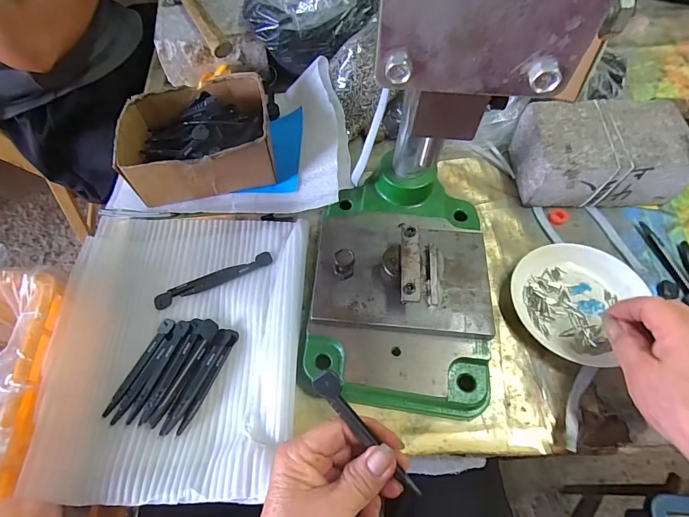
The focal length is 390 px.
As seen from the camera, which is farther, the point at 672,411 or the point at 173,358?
the point at 173,358

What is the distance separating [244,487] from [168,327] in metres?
0.164

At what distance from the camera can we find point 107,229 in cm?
40.7

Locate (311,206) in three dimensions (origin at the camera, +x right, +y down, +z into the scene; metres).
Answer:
(-0.037, -0.055, 0.418)

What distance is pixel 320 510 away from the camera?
0.216m

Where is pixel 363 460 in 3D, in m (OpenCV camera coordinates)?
(0.011, 0.123, 0.238)

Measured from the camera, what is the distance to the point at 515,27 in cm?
14.5

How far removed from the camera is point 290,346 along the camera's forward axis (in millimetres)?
343

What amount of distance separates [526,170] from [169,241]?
399 mm

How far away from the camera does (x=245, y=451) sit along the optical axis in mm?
298

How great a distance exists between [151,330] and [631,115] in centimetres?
53.6

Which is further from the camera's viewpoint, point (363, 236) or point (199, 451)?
point (363, 236)

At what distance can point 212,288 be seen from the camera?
0.387 metres

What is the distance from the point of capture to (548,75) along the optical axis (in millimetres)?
158

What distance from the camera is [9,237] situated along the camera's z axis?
3.160ft

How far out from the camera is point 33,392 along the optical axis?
309 millimetres

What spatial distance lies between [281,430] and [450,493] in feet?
0.610

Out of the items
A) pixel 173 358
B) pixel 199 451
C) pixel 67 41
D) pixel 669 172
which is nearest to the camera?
pixel 199 451

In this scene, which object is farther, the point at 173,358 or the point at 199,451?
the point at 173,358

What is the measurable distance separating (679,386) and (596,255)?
0.159 meters

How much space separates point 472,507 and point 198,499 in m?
0.249

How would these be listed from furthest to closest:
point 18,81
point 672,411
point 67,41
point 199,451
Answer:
1. point 18,81
2. point 67,41
3. point 199,451
4. point 672,411

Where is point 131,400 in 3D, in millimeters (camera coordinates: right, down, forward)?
(-190, 127, 329)
